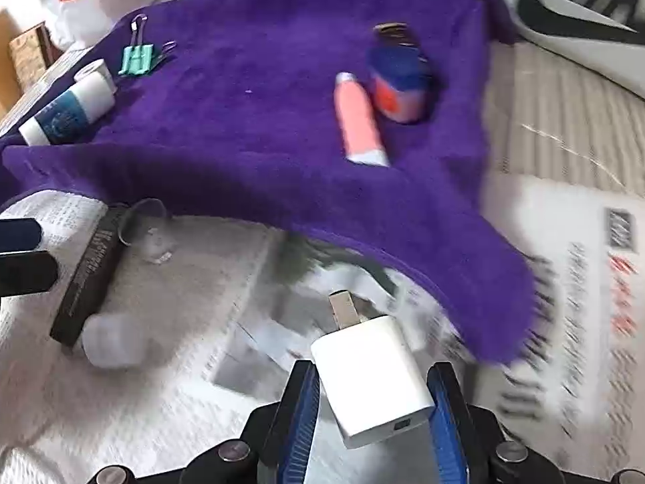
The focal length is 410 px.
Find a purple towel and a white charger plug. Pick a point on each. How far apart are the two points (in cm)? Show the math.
Purple towel: at (232, 132), depth ≈ 21.3 cm
White charger plug: at (377, 391), depth ≈ 10.2 cm
Gap across the image ≈ 13.5 cm
Depth gap = 21.3 - 10.2 = 11.1 cm
Distance = √(gap across the image² + depth gap²) = √(13.5² + 11.1²) = 17.5 cm
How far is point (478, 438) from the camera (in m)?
0.083
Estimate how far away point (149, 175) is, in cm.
16.9
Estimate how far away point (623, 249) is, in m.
0.147
